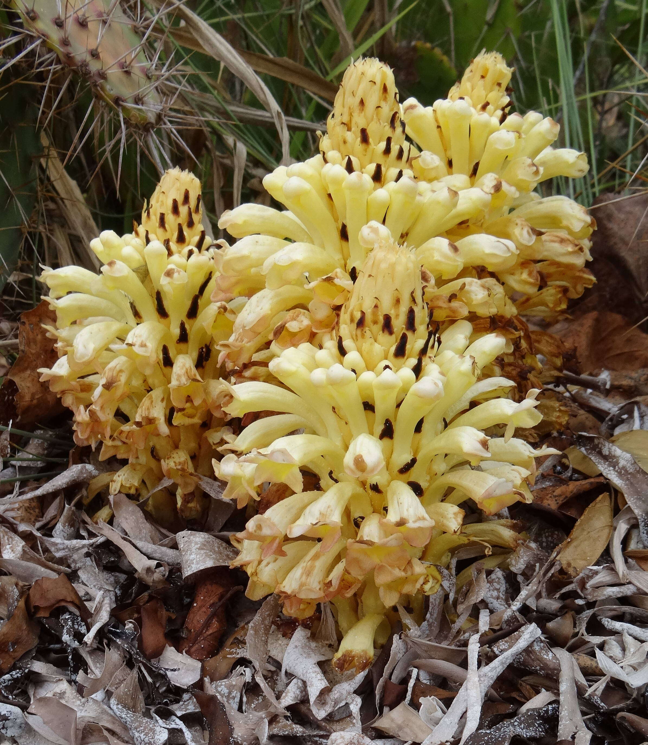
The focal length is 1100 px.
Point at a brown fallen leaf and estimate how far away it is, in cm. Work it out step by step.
Pixel: (206, 614)
Edges: (195, 659), (220, 568)
Span in the image = √((220 − 195)² + (659 − 568)²) = 94 px
Physical span ≈ 3.7 cm
Depth = focal length × physical span ÷ span in the image = 1100 × 3.7 ÷ 94 = 43.3 cm
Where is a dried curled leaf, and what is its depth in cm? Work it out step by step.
Pixel: (587, 537)
Edges: (567, 573), (609, 495)
Span in the image = √((609 − 567)² + (573 − 495)²) = 89 px
Physical span ≈ 3.5 cm
Depth = focal length × physical span ÷ span in the image = 1100 × 3.5 ÷ 89 = 43.3 cm
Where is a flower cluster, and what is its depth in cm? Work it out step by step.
Pixel: (336, 348)
Edges: (184, 518), (538, 115)
Span in the image = √((538 − 184)² + (518 − 115)²) = 536 px
Physical span ≈ 20.1 cm
Depth = focal length × physical span ÷ span in the image = 1100 × 20.1 ÷ 536 = 41.2 cm
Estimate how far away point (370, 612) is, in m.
0.408
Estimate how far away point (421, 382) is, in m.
0.367
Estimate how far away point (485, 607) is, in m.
0.417
